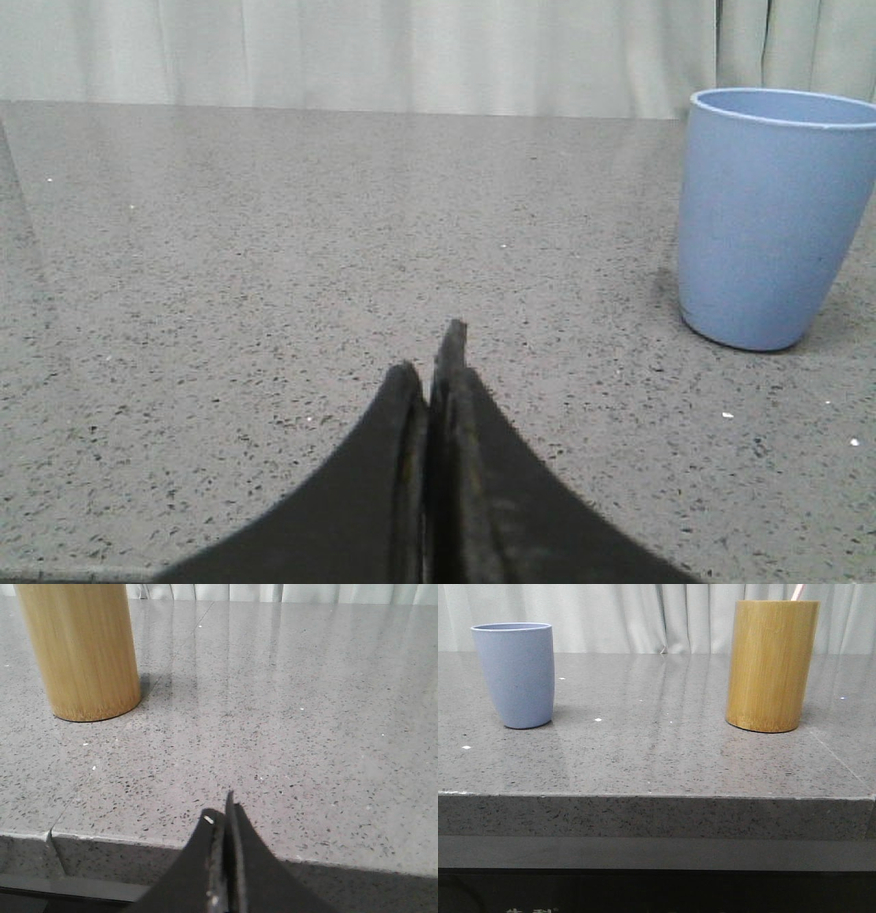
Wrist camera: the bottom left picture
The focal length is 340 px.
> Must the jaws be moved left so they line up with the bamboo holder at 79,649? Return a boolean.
True
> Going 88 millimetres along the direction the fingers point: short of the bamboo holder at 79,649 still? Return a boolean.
True
